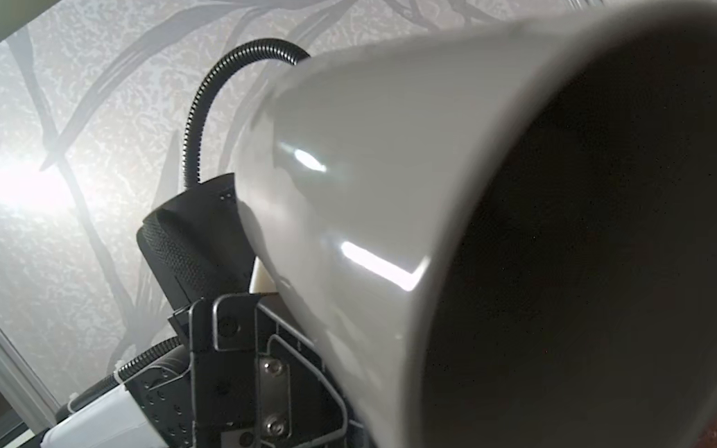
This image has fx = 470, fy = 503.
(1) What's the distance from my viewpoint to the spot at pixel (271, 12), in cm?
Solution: 77.4 cm.
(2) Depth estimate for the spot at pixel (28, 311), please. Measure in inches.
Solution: 30.0 in.
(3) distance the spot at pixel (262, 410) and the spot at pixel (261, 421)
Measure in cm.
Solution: 0.4 cm.
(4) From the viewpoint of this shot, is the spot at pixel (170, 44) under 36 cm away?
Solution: No.
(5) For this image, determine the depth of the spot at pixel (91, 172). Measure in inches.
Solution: 30.3 in.
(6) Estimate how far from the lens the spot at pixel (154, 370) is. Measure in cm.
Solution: 30.3 cm.
